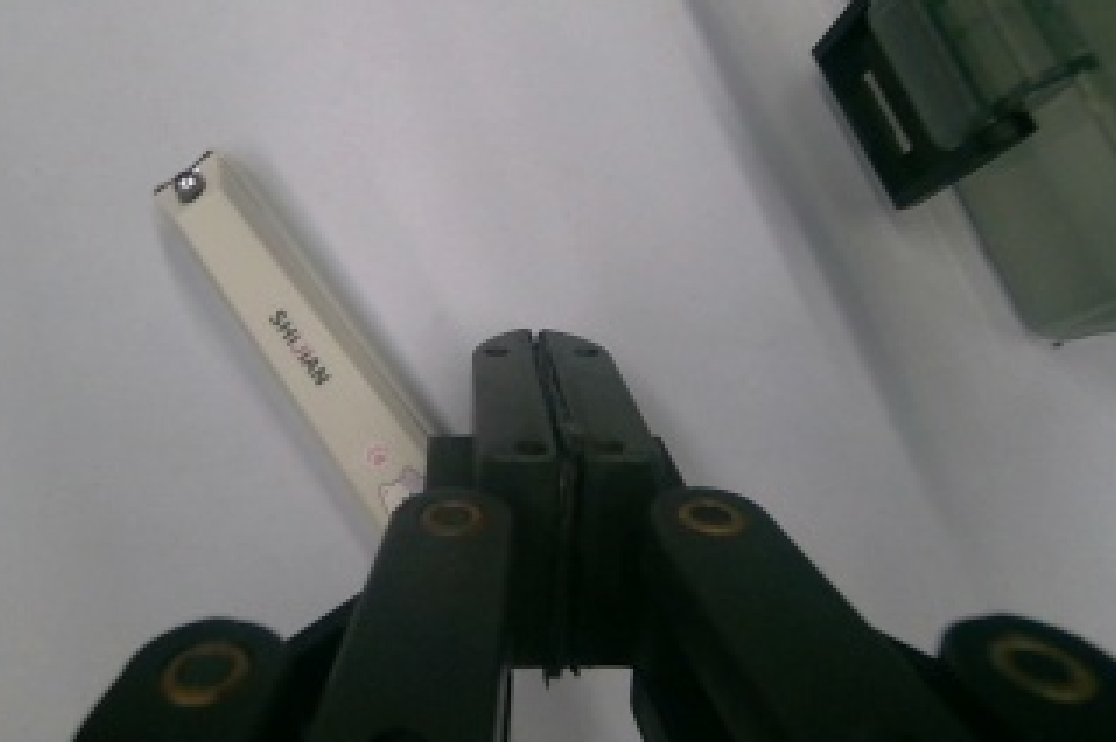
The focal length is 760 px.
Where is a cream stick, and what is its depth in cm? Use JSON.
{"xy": [292, 341], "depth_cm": 10.3}
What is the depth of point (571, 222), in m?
0.115
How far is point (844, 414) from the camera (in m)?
0.108
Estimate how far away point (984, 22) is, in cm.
8.0
